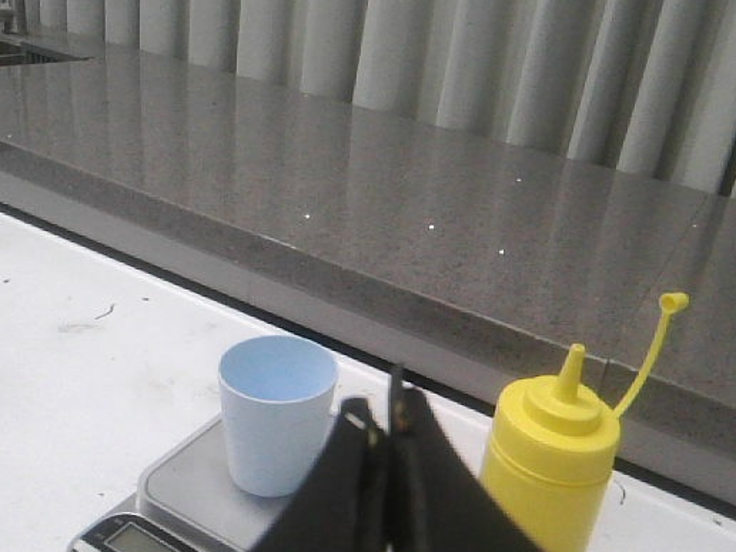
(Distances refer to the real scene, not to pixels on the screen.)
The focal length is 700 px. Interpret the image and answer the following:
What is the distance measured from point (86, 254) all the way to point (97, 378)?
26.1 centimetres

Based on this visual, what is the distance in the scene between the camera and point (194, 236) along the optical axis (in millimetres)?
748

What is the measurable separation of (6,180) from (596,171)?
0.838 m

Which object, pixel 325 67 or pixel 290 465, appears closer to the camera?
pixel 290 465

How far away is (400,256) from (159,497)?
1.100 ft

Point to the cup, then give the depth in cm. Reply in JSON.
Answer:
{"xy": [278, 414], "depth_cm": 41.1}

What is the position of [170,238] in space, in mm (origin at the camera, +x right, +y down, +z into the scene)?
(-216, -41, 771)

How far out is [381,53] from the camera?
1290 mm

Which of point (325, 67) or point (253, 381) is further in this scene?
point (325, 67)

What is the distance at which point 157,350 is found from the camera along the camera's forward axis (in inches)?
26.20

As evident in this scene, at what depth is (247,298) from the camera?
75.1cm

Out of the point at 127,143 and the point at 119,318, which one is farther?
the point at 127,143

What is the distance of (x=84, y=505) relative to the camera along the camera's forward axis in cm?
48.3

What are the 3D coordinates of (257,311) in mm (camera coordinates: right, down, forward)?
(-121, 39, 769)

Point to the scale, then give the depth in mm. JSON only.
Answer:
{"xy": [179, 491], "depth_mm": 453}

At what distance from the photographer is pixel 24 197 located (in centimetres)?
88.6

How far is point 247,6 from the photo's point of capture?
140.8cm

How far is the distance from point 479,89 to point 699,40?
1.157 ft

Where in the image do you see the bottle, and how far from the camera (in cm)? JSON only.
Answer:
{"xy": [548, 478], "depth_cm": 34.2}

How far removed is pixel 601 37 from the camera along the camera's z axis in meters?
1.076
